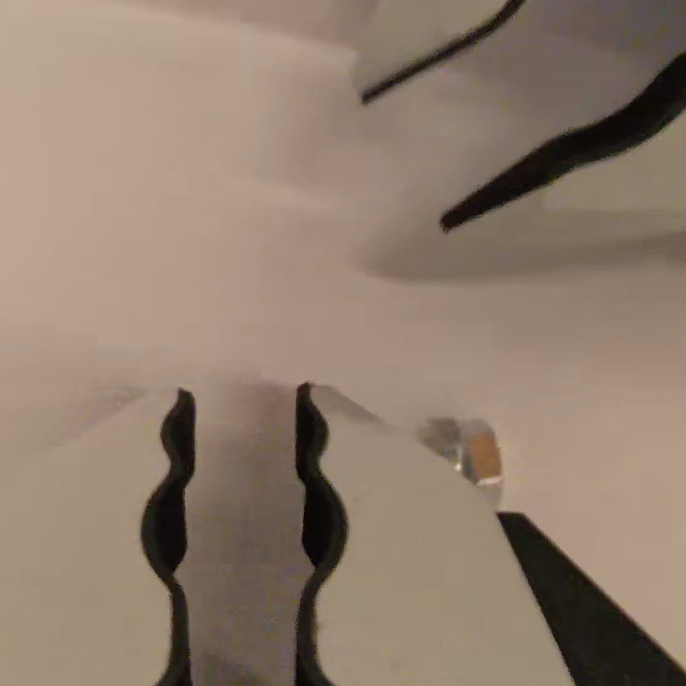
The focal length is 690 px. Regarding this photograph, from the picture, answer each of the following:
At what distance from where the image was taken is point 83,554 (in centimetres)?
8.1

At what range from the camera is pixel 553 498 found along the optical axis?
5.82 inches

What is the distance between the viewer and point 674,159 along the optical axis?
0.114 m

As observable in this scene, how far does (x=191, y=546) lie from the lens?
141 millimetres

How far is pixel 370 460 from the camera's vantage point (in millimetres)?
106

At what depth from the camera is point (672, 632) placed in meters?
0.140
